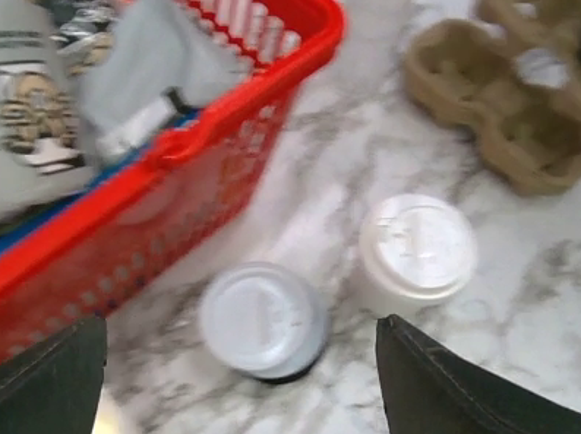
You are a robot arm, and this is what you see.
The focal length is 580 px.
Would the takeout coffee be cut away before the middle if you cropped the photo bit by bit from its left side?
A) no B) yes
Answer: A)
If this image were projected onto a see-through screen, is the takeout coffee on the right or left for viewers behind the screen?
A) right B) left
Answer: B)
